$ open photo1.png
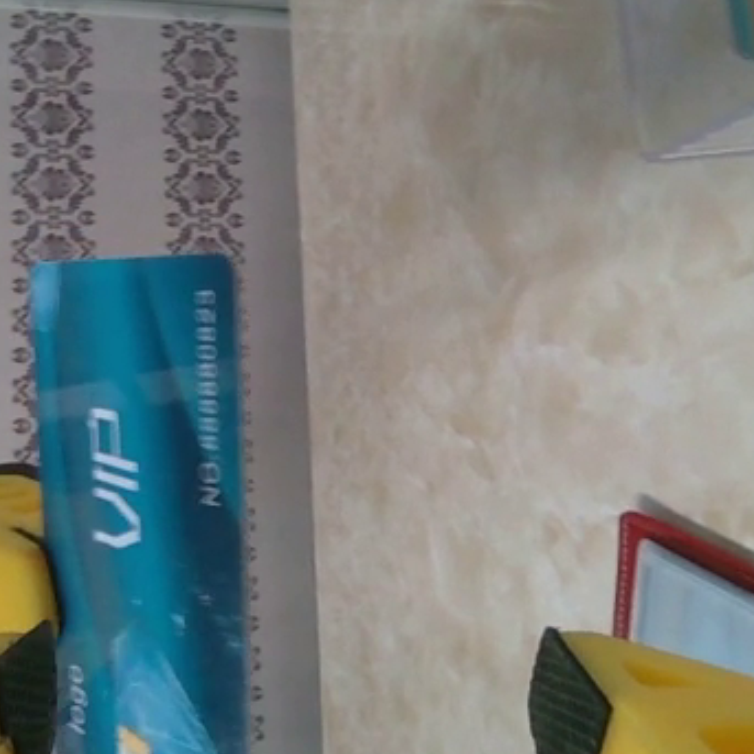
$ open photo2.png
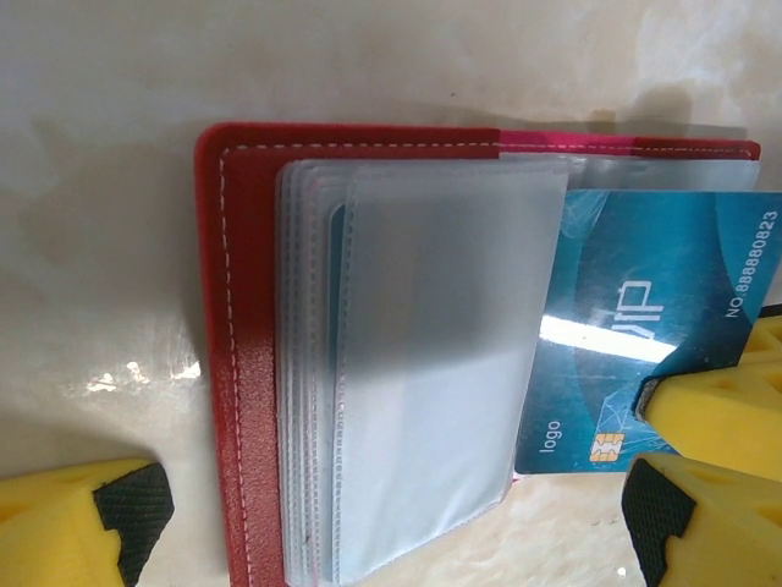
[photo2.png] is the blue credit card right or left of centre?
Right.
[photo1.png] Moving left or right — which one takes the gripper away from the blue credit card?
Right.
